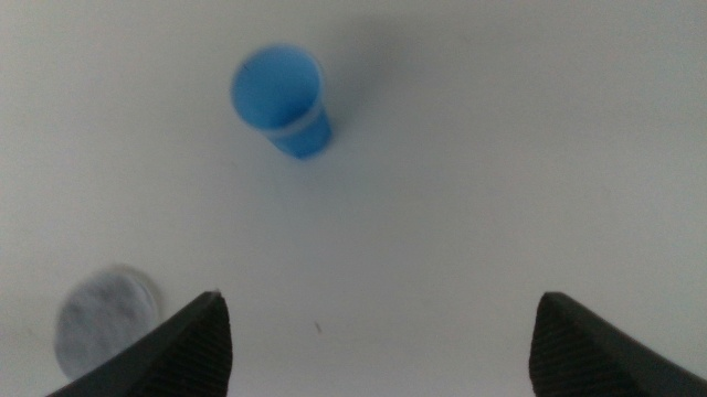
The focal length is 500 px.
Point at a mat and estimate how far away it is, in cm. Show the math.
Pixel: (107, 318)
Endpoints: (54, 348), (146, 287)
Span in the image = √((146 − 54)² + (348 − 287)²) = 110 px
True span ≈ 8.8 cm
Depth = focal length × true span / span in the image = 500 × 8.8 / 110 = 40.0 cm
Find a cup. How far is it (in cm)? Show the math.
Pixel: (281, 99)
Endpoints: (270, 46), (287, 153)
Span in the image = √((287 − 270)² + (153 − 46)²) = 108 px
True span ≈ 8.2 cm
Depth = focal length × true span / span in the image = 500 × 8.2 / 108 = 38.0 cm
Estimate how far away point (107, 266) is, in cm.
41.8
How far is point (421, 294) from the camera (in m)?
0.373
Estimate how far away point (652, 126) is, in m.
0.386
